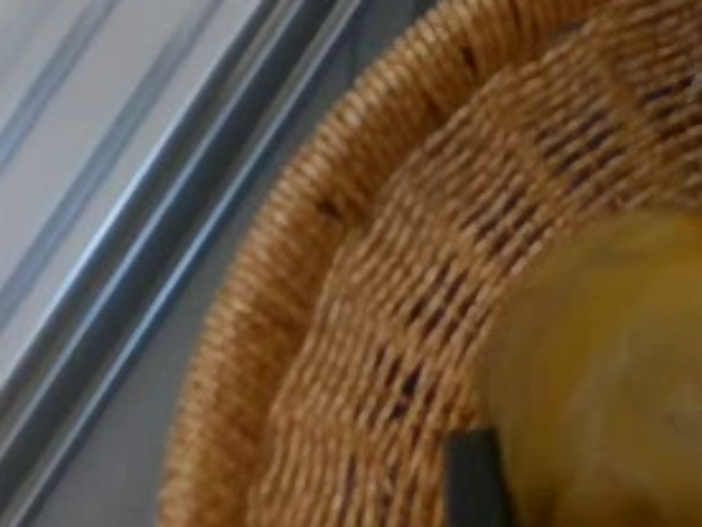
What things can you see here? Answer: A woven wicker basket, a blurry yellowish-brown object, a small dark piece beside it, and some metal rails or ridged edging.
What depth would a depth sensor at the camera report for the spot at (21,14), in centimetres? Number only. Answer: 46.1
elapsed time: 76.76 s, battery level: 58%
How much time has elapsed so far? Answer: The elapsed time is 76.76 s.
Using depth, how far is the spot at (662,512) from the basket near (415,271), in centimetres? Number only. Answer: 16.9
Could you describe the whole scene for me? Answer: A brown wicker basket with a thick, coiled rim fills much of the view, sitting on a grey surface. A blurred, rounded, yellowish-brown shape covers part of it at the lower right, with a small dark piece next to it. At the upper left, silvery metal strips run diagonally beside a pale ridged panel.
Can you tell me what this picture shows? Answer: It is a close, slightly blurry view of a brown woven basket with a rounded yellowish object over it, next to a silvery metal frame.
The basket near (415,271) vs the point near (693,479): is the first one farther from the camera? Answer: Yes
